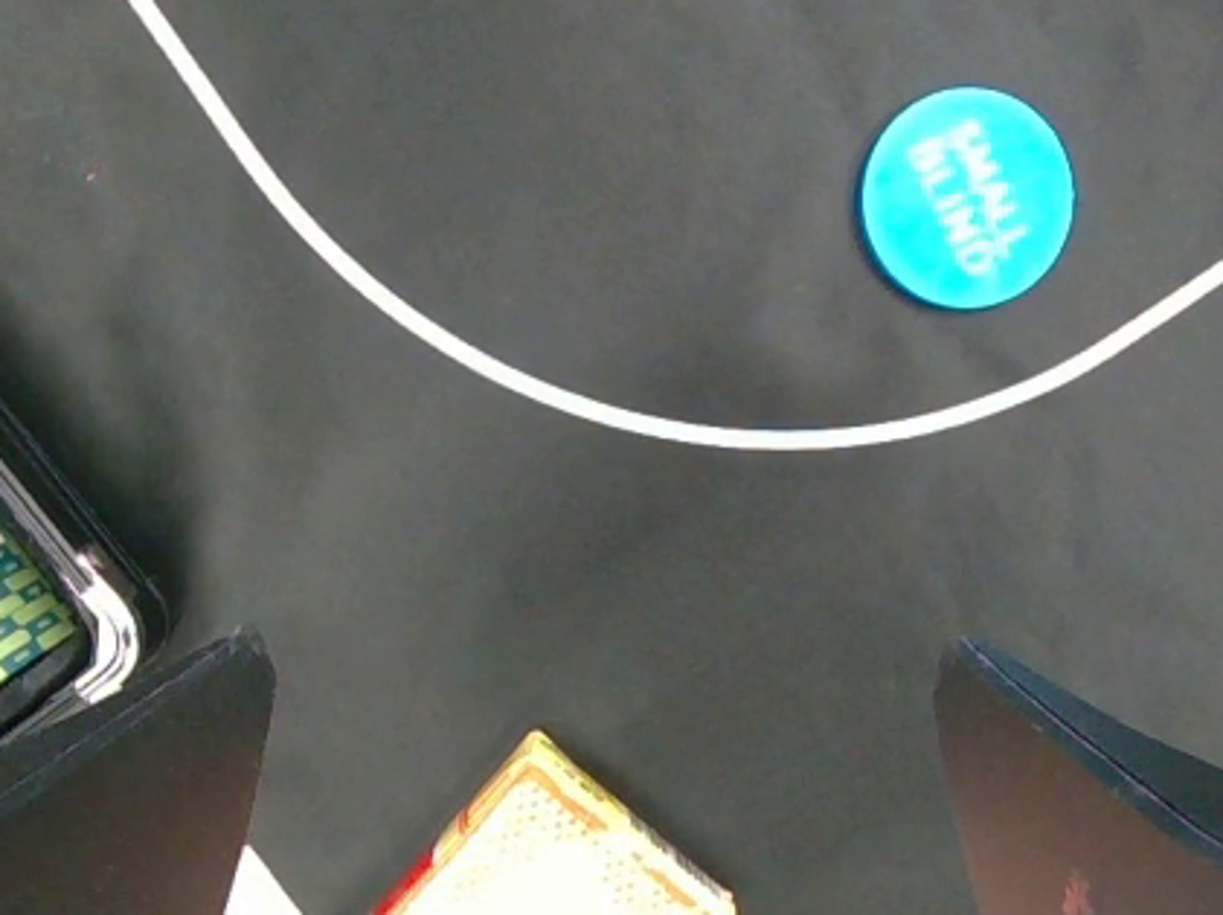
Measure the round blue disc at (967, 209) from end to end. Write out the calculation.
Actual span ≈ 5.0 cm
Edge pixels: (967, 88), (967, 309)
Span in pixels = 309 - 88 = 221 px
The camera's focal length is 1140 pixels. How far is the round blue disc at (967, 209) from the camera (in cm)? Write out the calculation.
Depth = focal length × actual span / span in pixels = 1140 × 5.0 / 221 = 25.8 cm
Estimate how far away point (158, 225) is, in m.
0.257
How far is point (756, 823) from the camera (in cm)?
28.5
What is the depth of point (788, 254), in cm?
26.8
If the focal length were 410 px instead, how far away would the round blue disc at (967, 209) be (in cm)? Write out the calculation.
Depth = focal length × actual span / span in pixels = 410 × 5.0 / 221 = 9.3 cm
